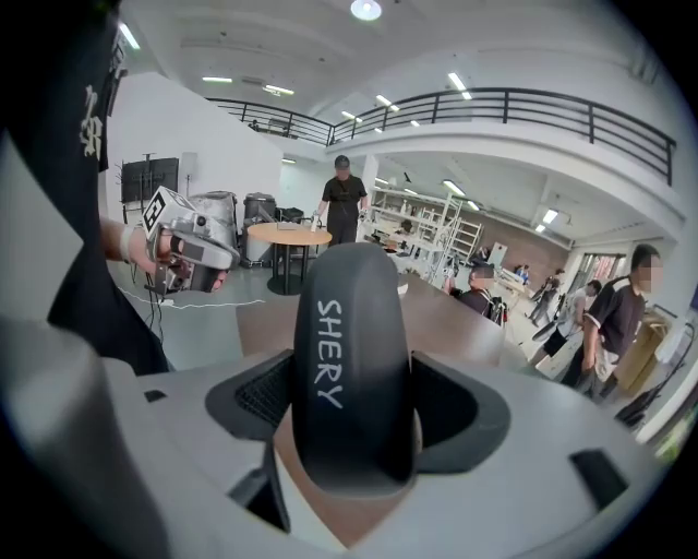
Q: How far off is the point at (284, 321) from whoever took this picture (feet)?
A: 1.9 feet.
Q: What's the distance from my viewpoint to the point at (385, 135) (feet)?
A: 9.0 feet.
Q: Compared with the point at (331, 127), is the point at (423, 151) closer to the camera?
A: Yes.
Q: Estimate the camera's range to the point at (327, 159). I need it in feet.
A: 15.7 feet.
Q: Could you estimate how far the point at (407, 151) is from the camera (feet)?
A: 8.3 feet.
